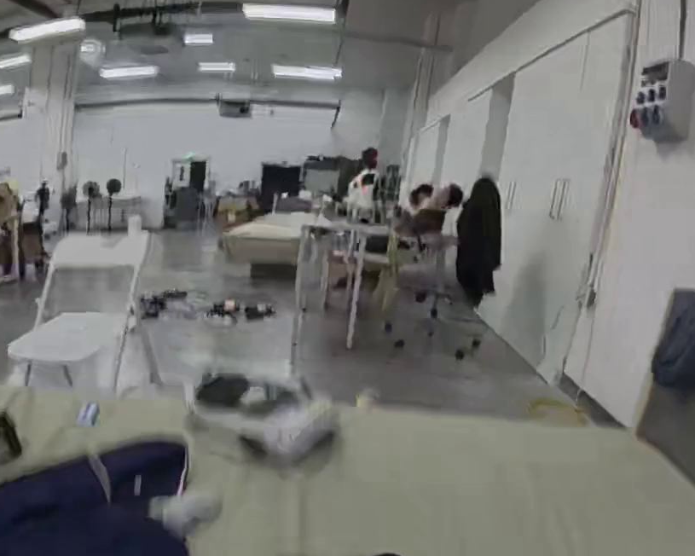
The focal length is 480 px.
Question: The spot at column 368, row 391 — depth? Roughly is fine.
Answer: 239 cm, roughly.

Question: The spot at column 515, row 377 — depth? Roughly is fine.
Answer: 284 cm, roughly.

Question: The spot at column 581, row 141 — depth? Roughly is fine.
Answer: 282 cm, roughly.

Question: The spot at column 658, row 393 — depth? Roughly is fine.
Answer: 98 cm, roughly.

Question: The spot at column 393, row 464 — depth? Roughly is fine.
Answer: 77 cm, roughly.

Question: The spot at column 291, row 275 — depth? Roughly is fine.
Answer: 497 cm, roughly.

